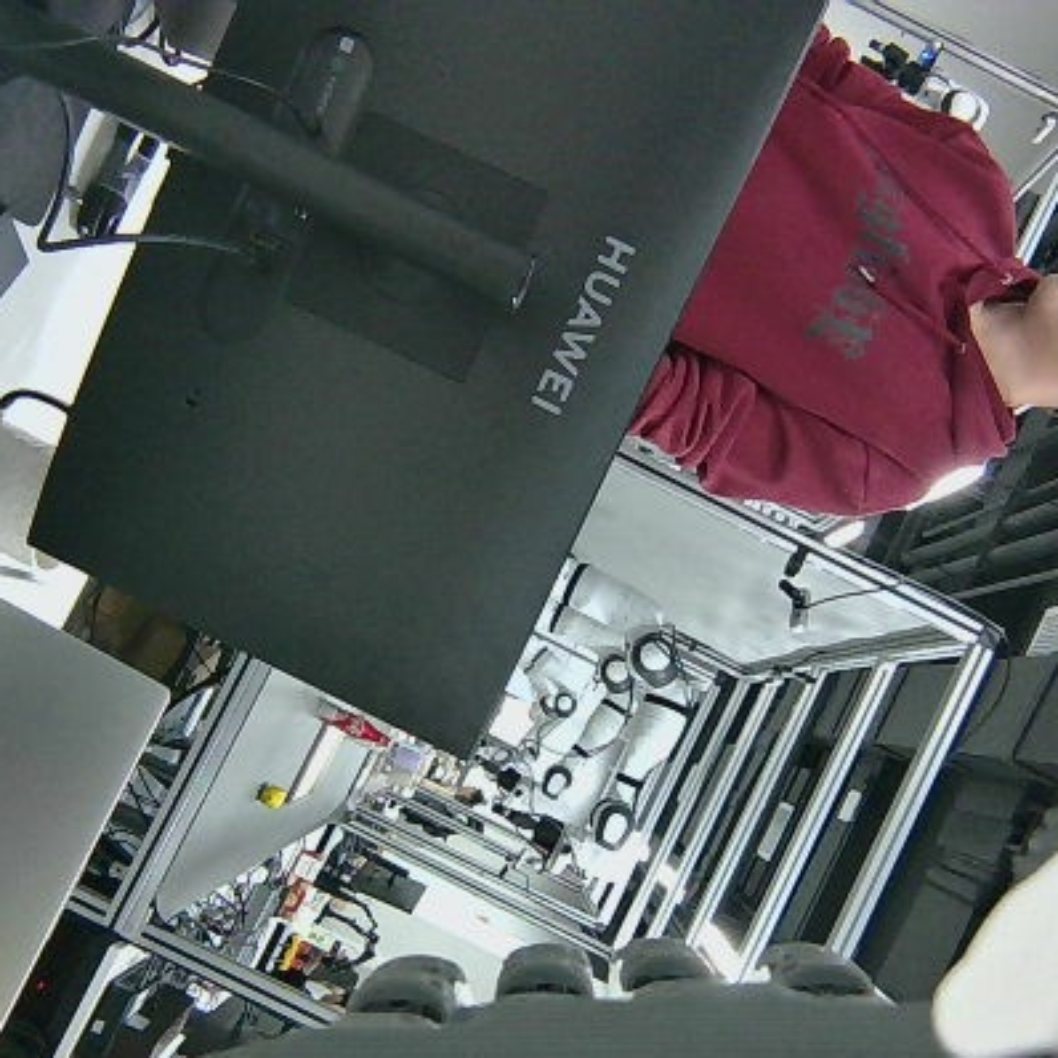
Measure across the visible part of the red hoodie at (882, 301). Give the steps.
True size ≈ 48.5 cm
Opposite edges: (785, 504), (966, 127)
Apparent size = √((966 - 785)² + (504 - 127)²) = 418 px
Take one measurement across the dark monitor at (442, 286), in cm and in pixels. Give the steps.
True size ≈ 31.1 cm
Opposite edges: (178, 162), (644, 381)
Apparent size = √((644 - 178)² + (381 - 162)²) = 515 px
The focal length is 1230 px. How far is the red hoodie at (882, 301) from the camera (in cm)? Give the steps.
Depth = focal length × true size / apparent size = 1230 × 48.5 / 418 = 142.7 cm
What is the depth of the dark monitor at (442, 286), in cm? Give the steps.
Depth = focal length × true size / apparent size = 1230 × 31.1 / 515 = 74.3 cm
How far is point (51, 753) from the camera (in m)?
0.830
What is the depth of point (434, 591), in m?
0.746
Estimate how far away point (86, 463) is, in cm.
76.5
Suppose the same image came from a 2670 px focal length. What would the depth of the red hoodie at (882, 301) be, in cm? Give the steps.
Depth = focal length × true size / apparent size = 2670 × 48.5 / 418 = 309.8 cm
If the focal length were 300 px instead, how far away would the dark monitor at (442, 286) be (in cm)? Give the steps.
Depth = focal length × true size / apparent size = 300 × 31.1 / 515 = 18.1 cm
